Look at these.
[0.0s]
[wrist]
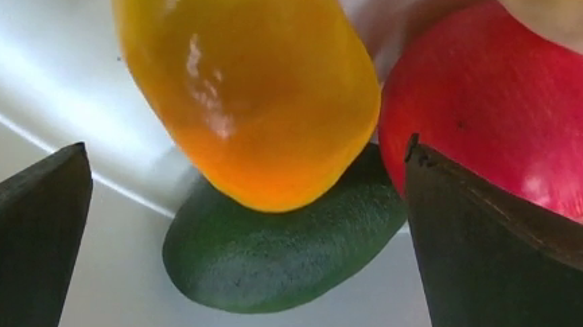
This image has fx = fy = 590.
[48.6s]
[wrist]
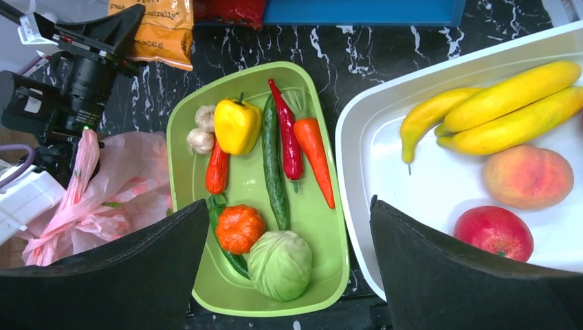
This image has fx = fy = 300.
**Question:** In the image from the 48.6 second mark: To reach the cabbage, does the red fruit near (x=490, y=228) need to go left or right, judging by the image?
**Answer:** left

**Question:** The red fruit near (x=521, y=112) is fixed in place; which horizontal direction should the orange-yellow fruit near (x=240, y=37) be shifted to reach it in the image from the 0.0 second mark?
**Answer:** right

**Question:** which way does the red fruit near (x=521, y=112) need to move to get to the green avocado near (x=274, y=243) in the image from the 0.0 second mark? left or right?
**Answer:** left

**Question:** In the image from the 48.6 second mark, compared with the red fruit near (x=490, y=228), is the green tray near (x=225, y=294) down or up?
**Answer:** down

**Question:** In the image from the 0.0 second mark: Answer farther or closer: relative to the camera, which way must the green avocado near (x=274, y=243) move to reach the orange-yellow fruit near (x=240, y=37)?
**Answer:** closer

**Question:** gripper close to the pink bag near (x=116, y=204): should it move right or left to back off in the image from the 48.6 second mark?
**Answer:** right

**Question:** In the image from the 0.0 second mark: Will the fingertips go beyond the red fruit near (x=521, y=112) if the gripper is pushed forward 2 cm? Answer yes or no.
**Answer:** yes

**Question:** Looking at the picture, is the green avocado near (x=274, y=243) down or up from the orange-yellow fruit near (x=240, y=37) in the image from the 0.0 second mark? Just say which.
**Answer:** down

